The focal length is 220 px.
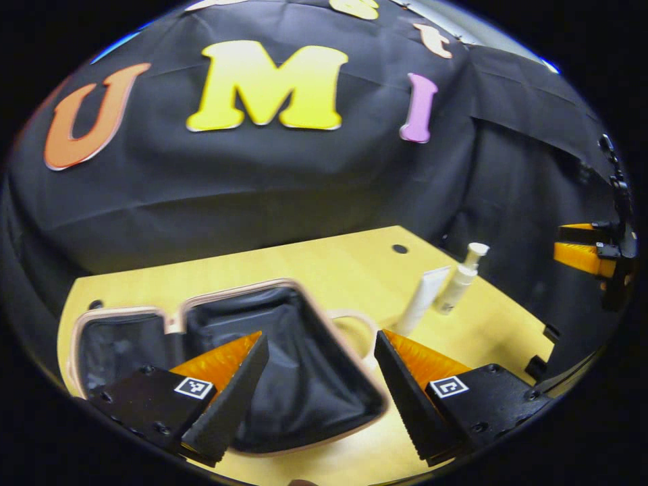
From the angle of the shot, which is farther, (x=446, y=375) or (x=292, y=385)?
(x=292, y=385)

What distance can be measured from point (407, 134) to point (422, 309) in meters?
0.55

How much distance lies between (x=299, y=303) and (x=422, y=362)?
294 mm

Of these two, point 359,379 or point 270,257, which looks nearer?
point 359,379

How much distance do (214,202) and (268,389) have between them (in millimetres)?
404

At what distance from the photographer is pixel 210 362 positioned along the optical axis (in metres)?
0.08

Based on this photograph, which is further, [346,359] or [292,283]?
[292,283]

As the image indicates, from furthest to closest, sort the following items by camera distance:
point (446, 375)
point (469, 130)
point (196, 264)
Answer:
point (469, 130) → point (196, 264) → point (446, 375)

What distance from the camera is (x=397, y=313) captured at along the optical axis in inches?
15.33

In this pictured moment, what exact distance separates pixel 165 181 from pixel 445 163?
87.4 centimetres

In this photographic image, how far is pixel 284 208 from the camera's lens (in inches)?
19.71

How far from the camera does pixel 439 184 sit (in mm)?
711

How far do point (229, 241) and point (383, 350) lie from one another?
1.505 ft

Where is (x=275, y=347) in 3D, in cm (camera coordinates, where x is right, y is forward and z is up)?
(-7.4, 28.2, -17.9)

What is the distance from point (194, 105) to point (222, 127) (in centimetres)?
8.9

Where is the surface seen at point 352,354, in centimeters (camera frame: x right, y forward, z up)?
(3.5, 23.7, -16.0)

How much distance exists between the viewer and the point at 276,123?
37.3 cm

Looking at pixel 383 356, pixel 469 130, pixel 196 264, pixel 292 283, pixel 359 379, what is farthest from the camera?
pixel 469 130

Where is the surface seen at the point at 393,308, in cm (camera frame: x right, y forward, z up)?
(14.1, 40.2, -15.1)

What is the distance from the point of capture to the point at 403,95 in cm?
44.1

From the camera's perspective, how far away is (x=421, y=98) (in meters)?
0.46

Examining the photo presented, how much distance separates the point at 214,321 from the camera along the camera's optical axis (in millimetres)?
304

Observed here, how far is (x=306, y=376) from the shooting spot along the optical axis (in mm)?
242
